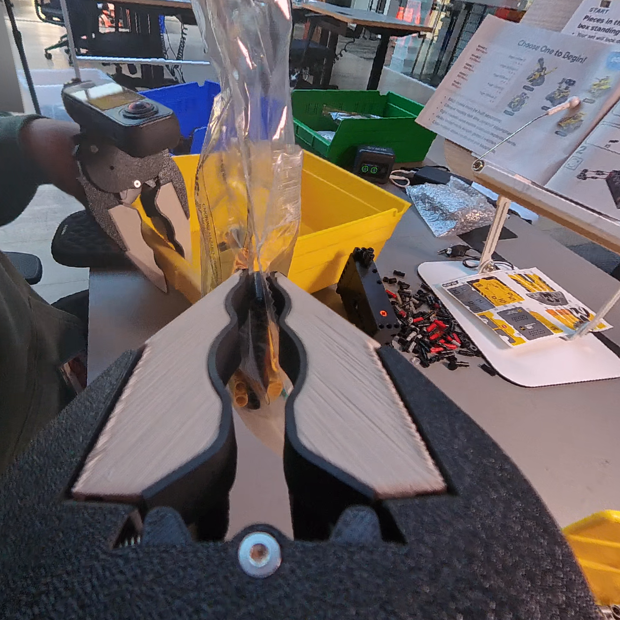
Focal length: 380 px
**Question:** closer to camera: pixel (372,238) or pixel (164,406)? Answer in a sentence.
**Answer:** Out of pixel (372,238) and pixel (164,406), closest to the camera is pixel (164,406).

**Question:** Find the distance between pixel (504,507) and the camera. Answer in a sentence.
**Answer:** Pixel (504,507) sits 2.6 in from the camera.

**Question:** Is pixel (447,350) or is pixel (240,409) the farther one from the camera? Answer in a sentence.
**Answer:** As for pixel (447,350) and pixel (240,409), the farther away is pixel (447,350).

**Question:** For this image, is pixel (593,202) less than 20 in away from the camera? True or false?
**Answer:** True.

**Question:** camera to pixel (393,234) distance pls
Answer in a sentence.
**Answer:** The range from the camera to pixel (393,234) is 25.2 in.

